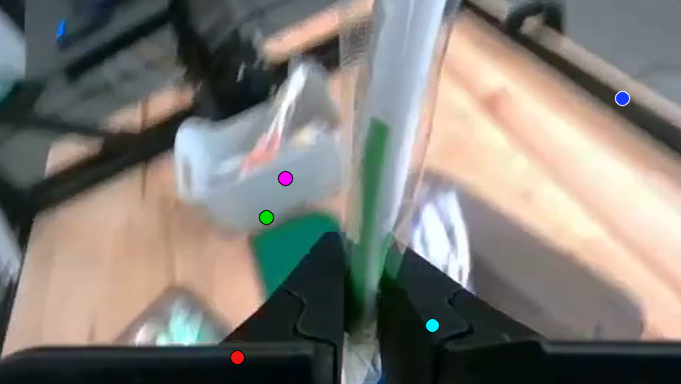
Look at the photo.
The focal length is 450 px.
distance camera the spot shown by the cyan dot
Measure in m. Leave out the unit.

0.06

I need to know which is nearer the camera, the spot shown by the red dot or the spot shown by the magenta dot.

spot shown by the red dot

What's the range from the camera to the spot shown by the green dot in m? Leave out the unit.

0.50

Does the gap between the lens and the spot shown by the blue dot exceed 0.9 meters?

Nope

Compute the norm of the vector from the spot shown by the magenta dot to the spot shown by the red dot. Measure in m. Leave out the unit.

0.44

